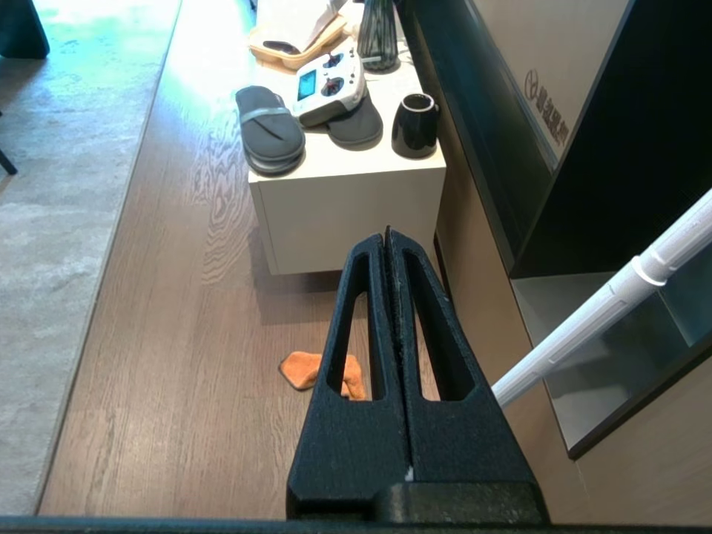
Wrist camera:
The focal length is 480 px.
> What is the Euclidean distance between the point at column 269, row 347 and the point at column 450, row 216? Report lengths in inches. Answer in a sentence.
The real-world distance between the point at column 269, row 347 and the point at column 450, row 216 is approximately 20.6 inches.
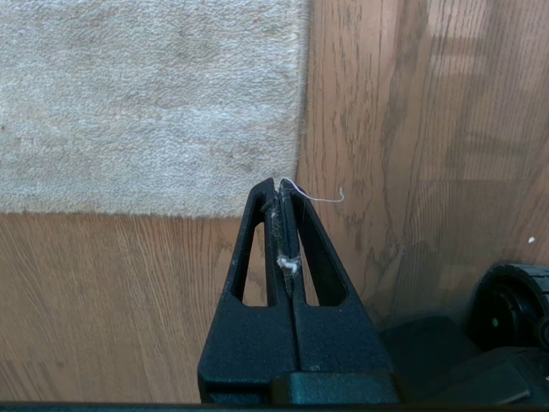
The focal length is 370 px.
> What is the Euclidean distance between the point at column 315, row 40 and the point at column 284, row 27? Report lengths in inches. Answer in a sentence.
The real-world distance between the point at column 315, row 40 and the point at column 284, row 27 is approximately 1.5 inches.
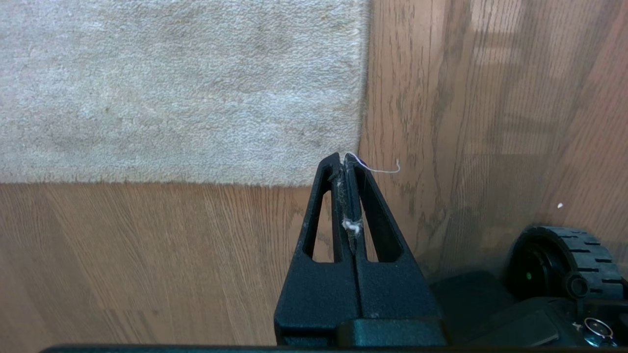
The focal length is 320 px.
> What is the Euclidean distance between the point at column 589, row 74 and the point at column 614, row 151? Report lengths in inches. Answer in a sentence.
The real-world distance between the point at column 589, row 74 and the point at column 614, row 151 is approximately 4.9 inches.
